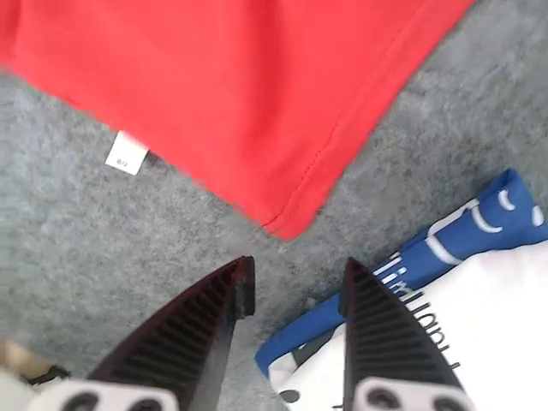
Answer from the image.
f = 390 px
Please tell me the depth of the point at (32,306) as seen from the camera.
0.216 meters

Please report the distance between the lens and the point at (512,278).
0.185 meters

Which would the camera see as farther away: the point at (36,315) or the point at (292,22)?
the point at (36,315)

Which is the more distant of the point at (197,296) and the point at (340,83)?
the point at (340,83)

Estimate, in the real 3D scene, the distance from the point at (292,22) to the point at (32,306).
0.203 meters

